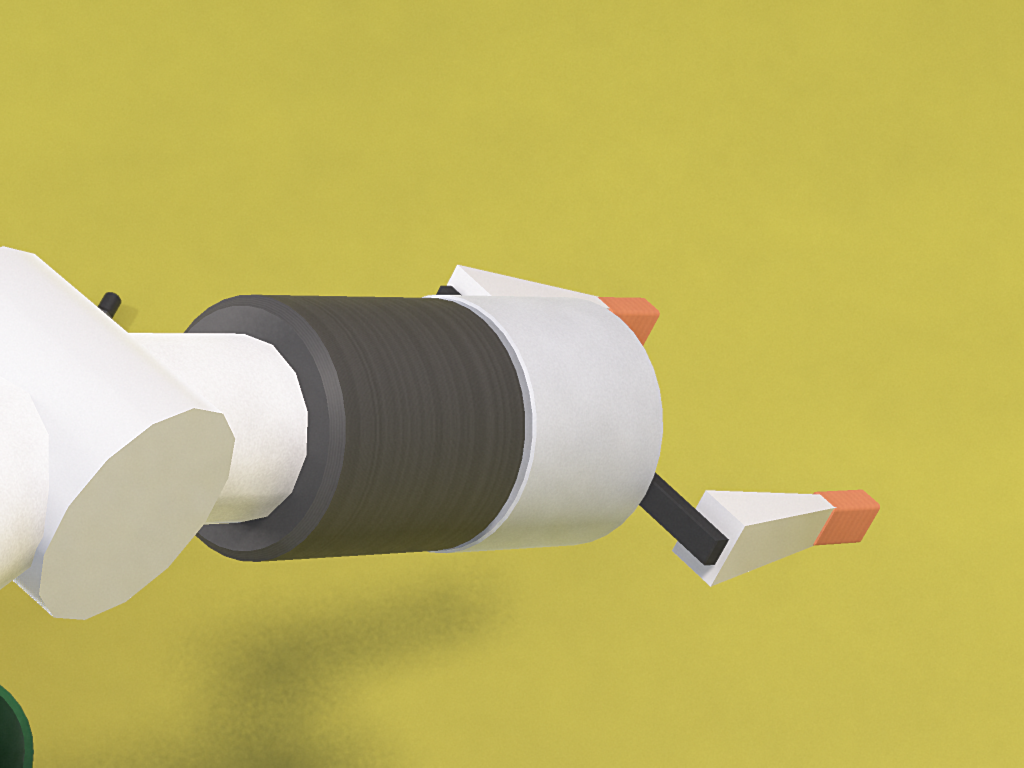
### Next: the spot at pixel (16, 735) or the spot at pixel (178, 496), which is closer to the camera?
spot at pixel (178, 496)

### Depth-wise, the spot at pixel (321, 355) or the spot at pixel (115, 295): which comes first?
spot at pixel (321, 355)

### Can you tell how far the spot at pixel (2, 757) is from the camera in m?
1.25

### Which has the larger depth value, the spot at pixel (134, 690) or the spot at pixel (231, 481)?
spot at pixel (134, 690)

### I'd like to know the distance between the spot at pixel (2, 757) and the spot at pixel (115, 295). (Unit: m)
0.25

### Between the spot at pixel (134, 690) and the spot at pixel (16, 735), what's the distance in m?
0.11

